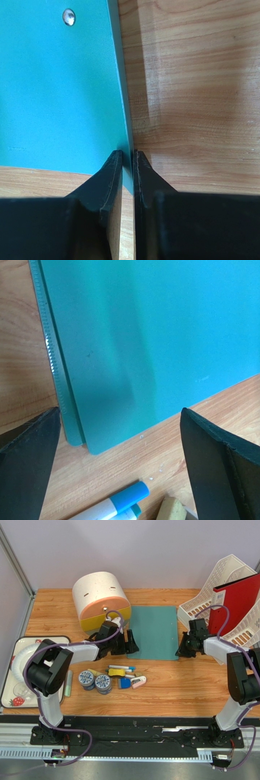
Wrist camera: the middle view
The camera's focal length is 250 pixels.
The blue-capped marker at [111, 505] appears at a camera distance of 17.8 cm.
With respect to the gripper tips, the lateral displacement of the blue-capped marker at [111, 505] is 0.6 cm left.
